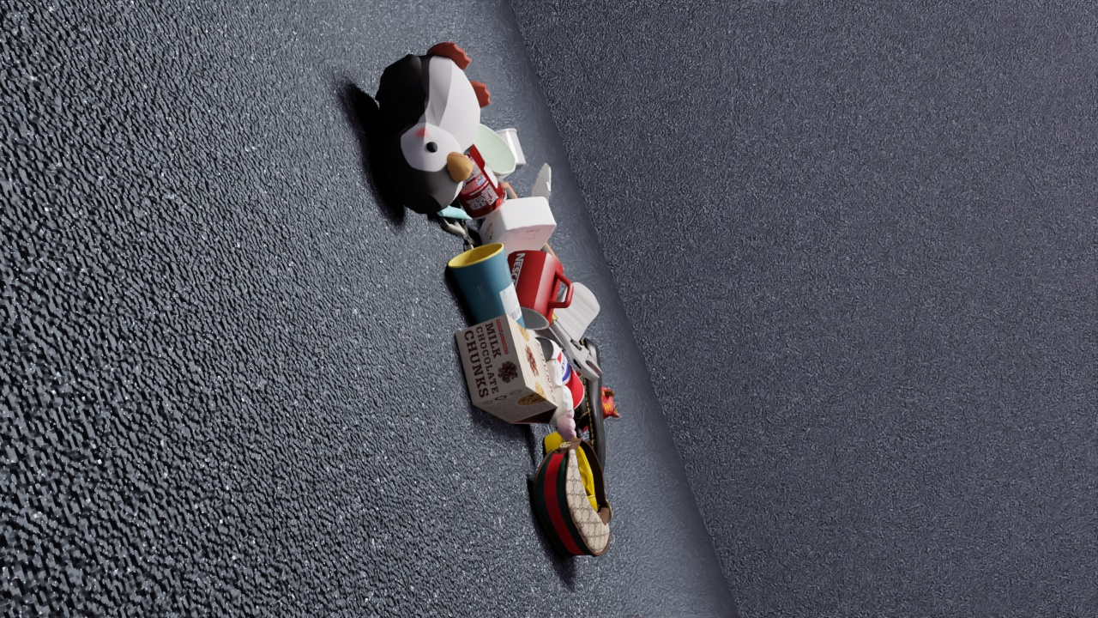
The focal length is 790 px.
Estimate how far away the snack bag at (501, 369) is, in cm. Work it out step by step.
Edge pixels: (491, 318), (529, 424)
True span parallel to the image plane ≈ 14.8 cm
Span in pixels = √((529 - 491)² + (424 - 318)²) = 113 px
Distance = focal length · true span / span in pixels = 790 · 14.8 / 113 = 103.5 cm
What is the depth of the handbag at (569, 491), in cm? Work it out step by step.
Edge pixels: (562, 442), (587, 555)
True span parallel to the image plane ≈ 15.8 cm
Span in pixels = √((587 - 562)² + (555 - 442)²) = 116 px
Distance = focal length · true span / span in pixels = 790 · 15.8 / 116 = 107.6 cm
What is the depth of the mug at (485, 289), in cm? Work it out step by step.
Edge pixels: (498, 243), (520, 325)
True span parallel to the image plane ≈ 11.4 cm
Span in pixels = √((520 - 498)² + (325 - 243)²) = 85 px
Distance = focal length · true span / span in pixels = 790 · 11.4 / 85 = 106.0 cm
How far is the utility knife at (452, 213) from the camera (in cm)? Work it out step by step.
Edge pixels: (436, 213), (471, 218)
True span parallel to the image plane ≈ 5.0 cm
Span in pixels = √((471 - 436)² + (218 - 213)²) = 35 px
Distance = focal length · true span / span in pixels = 790 · 5.0 / 35 = 112.9 cm
